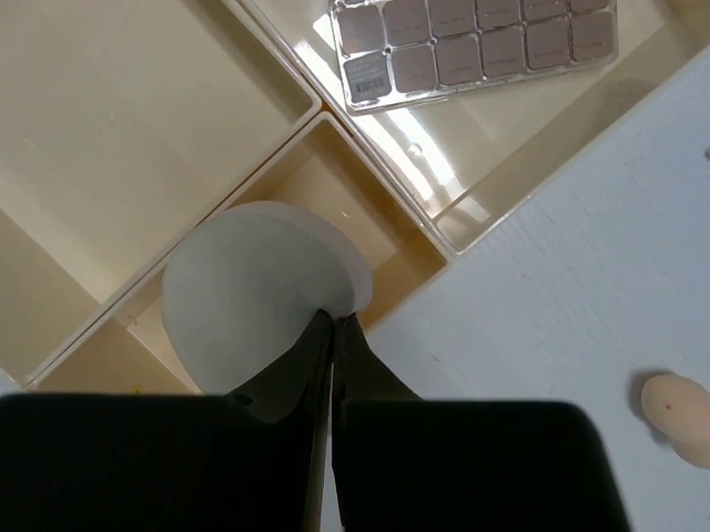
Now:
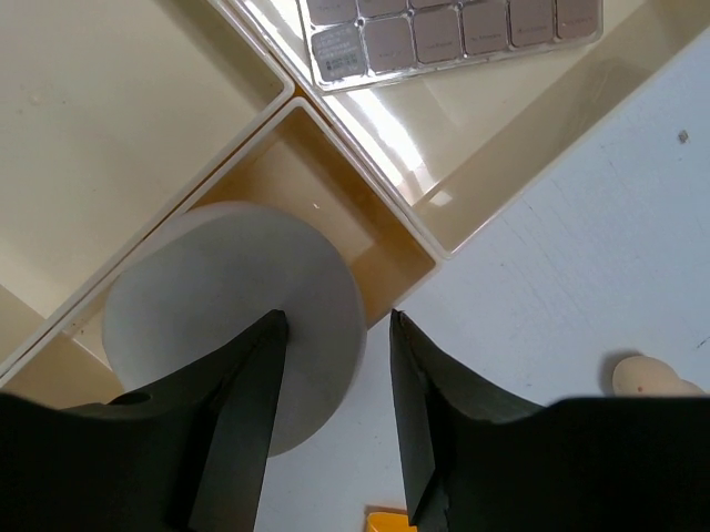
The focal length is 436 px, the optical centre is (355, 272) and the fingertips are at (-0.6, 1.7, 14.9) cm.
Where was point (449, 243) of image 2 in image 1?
[460, 243]
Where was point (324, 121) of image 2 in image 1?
[347, 132]
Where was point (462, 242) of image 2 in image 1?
[472, 242]
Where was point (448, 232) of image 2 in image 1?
[460, 234]
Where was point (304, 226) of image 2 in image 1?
[329, 227]
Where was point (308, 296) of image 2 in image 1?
[336, 295]
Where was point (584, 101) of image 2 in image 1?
[602, 115]
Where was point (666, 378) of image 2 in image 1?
[698, 397]
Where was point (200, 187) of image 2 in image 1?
[239, 188]
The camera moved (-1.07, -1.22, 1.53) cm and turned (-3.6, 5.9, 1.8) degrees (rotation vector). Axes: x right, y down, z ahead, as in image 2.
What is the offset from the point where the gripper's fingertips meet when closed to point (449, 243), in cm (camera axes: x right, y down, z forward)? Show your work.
Same point in image 1: (460, 243)
Lens distortion: small
With the camera's turn undone = (460, 243) rotated by (3.6, -5.9, -1.8) degrees = (413, 214)
Parallax in x = 413 - 449 = -36 px
Pixels from centre = 413 - 355 = 58 px
Depth = (focal length * move right - pixels from centre * move ahead) / parallax = (436 * (-1.07) - 58 * 1.53) / (-36) = (-466.52 - 88.74) / (-36) = -555.26 / (-36) = 15.4 cm
Right of the camera = (x - centre x) * depth / focal length = (449 - 355) * 15.4 / 436 = 3.3 cm
Down from the camera = (y - centre y) * depth / focal length = (243 - 272) * 15.4 / 436 = -1.0 cm
From the fingertips = (right, down, depth) - fingertips = (3.3, -1.0, 15.4) - (-0.6, 1.7, 14.9) = (3.9, -2.7, 0.5) cm
Between the fingers? no
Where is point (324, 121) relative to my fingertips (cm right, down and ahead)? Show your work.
Same point in image 1: (347, 132)
Lens distortion: small
With the camera's turn undone = (347, 132) rotated by (3.6, -5.9, -1.8) degrees = (296, 101)
Parallax in x = 296 - 324 = -28 px
Pixels from centre = 296 - 355 = -59 px
Depth = (focal length * move right - pixels from centre * move ahead) / parallax = (436 * (-1.07) - (-59) * 1.53) / (-28) = (-466.52 - (-90.27)) / (-28) = -376.25 / (-28) = 13.4 cm
Right of the camera = (x - centre x) * depth / focal length = (324 - 355) * 13.4 / 436 = -1.0 cm
Down from the camera = (y - centre y) * depth / focal length = (121 - 272) * 13.4 / 436 = -4.6 cm
From the fingertips = (right, down, depth) - fingertips = (-1.0, -4.6, 13.4) - (-0.6, 1.7, 14.9) = (-0.4, -6.3, -1.5) cm
Between the fingers? no
